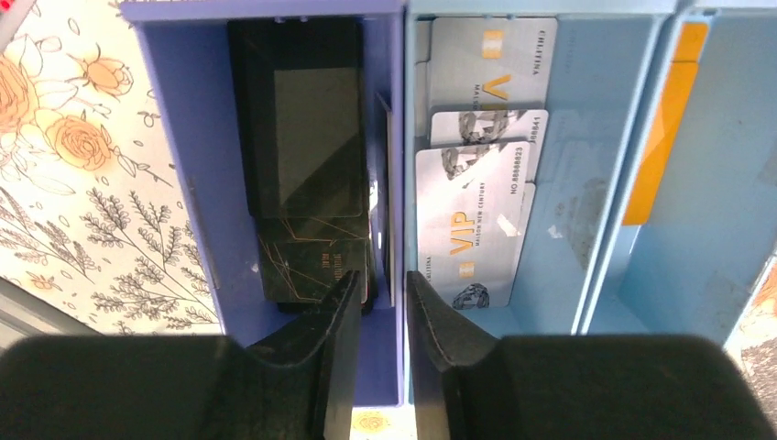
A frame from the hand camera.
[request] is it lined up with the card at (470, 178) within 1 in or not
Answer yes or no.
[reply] No.
